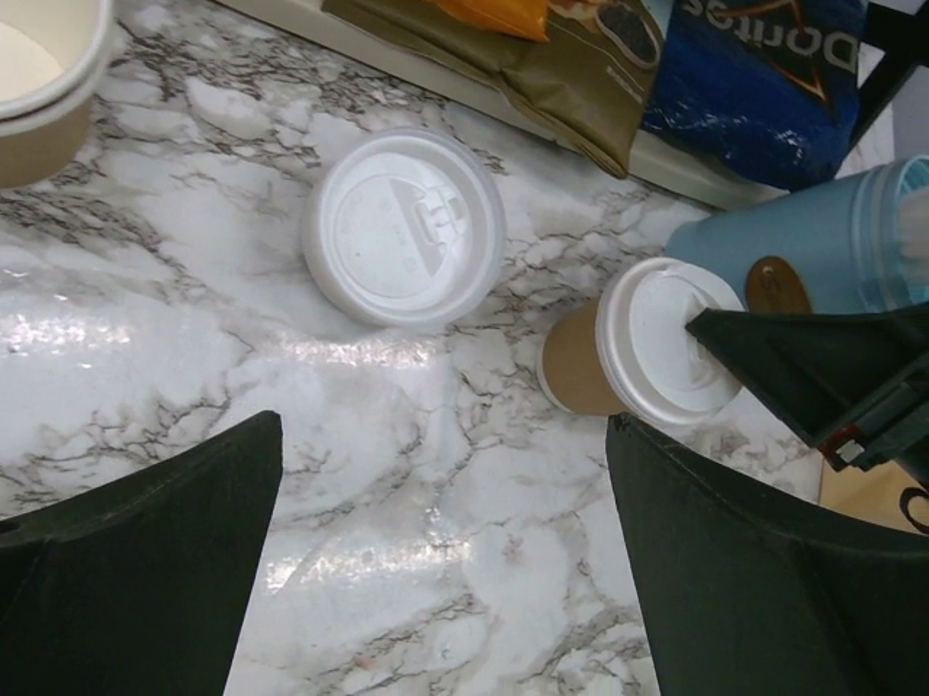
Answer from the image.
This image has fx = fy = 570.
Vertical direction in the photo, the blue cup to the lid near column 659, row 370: down.
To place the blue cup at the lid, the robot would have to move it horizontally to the left in the image.
